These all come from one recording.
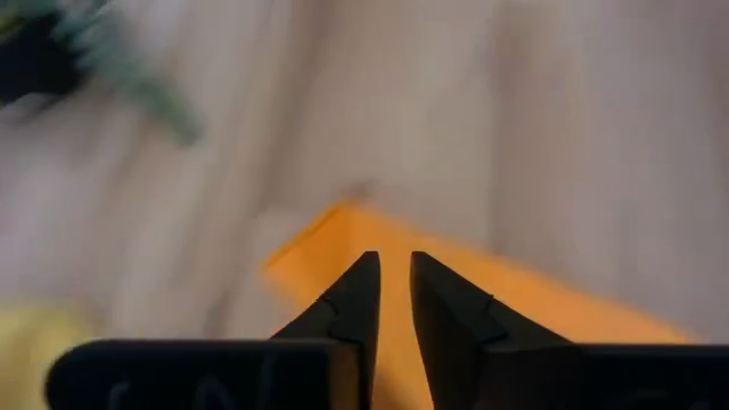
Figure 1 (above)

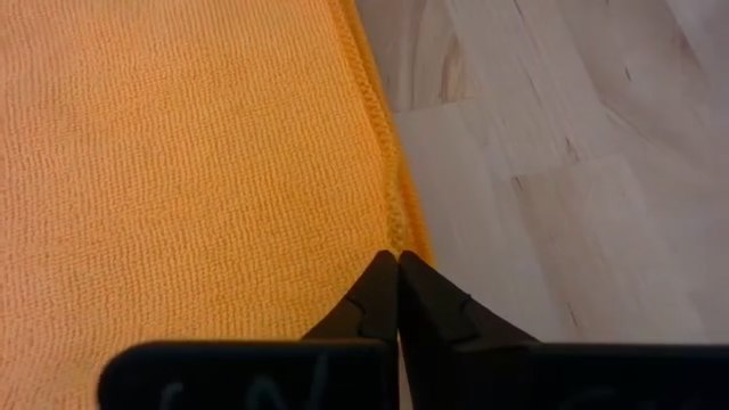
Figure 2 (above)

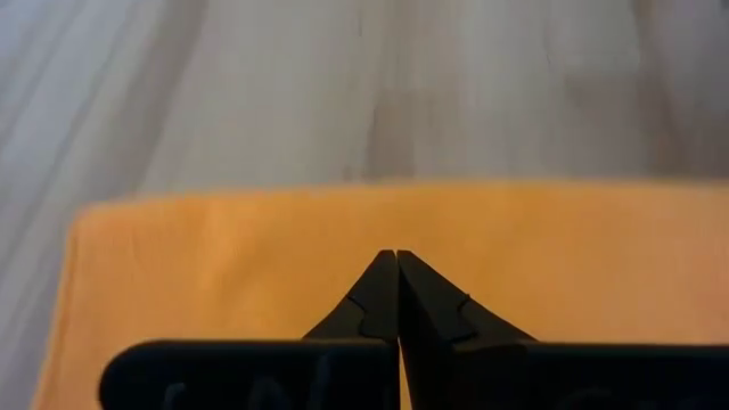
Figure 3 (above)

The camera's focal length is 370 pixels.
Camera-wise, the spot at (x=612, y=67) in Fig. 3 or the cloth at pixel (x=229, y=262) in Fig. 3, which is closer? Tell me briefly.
Looks like the cloth at pixel (x=229, y=262) in Fig. 3.
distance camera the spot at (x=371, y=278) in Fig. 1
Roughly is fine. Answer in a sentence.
Its depth is about 3 inches.
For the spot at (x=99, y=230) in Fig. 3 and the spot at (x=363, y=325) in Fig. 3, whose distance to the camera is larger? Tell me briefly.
The spot at (x=99, y=230) in Fig. 3, I'd say.
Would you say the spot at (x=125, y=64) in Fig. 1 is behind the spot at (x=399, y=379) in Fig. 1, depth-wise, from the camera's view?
Yes.
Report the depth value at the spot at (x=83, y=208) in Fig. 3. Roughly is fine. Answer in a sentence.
The spot at (x=83, y=208) in Fig. 3 sits about 7 inches away.
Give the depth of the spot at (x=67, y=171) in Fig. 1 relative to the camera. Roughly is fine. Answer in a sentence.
The depth is 9 inches.
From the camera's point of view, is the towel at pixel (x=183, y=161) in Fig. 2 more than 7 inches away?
No.
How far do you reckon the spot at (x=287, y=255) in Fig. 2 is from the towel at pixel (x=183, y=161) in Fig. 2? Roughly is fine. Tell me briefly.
Approximately 2 inches.
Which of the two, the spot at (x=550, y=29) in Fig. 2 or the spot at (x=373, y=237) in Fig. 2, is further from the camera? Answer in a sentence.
The spot at (x=550, y=29) in Fig. 2 lies farther out.
